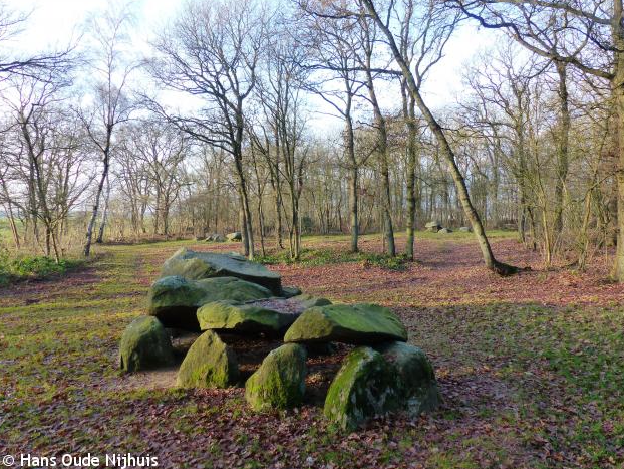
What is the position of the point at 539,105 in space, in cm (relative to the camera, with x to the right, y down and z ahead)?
(837, -473, 1510)

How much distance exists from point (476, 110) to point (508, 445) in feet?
58.7

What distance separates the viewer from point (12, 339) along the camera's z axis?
358 inches

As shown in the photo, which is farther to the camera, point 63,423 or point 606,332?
point 606,332

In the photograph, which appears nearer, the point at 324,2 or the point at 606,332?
the point at 606,332

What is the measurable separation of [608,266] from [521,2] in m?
8.42

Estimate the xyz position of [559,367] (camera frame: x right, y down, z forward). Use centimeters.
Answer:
(379, 203, 631)

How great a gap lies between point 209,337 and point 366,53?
1801 centimetres

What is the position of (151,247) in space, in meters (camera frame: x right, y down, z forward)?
(-14.78, 1.20, 38.18)

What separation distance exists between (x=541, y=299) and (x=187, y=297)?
8524mm

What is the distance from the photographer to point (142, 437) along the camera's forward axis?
4.99 meters

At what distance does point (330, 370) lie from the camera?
650 centimetres

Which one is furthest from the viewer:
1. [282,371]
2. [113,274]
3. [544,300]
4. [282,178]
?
[282,178]

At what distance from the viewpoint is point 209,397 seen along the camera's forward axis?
5906mm

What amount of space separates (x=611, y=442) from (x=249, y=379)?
14.4 ft

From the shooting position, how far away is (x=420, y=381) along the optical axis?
5.47m

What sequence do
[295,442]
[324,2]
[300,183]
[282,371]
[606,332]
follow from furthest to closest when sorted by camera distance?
[300,183] → [324,2] → [606,332] → [282,371] → [295,442]

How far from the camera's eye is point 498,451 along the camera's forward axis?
174 inches

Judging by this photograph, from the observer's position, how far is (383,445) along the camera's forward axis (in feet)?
15.3

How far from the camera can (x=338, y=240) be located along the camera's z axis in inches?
1310

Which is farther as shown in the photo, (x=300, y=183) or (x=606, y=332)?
(x=300, y=183)

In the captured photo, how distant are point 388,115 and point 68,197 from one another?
839 inches

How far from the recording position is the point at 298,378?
220 inches
